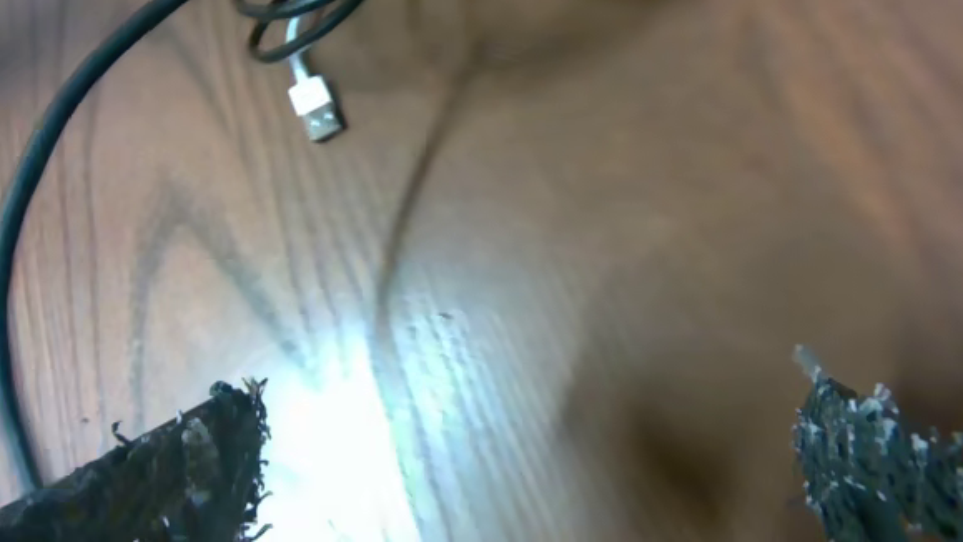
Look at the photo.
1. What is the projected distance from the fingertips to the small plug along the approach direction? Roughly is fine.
Approximately 15 centimeters
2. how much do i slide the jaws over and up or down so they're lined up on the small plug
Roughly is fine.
Left 8 centimeters / up 3 centimeters
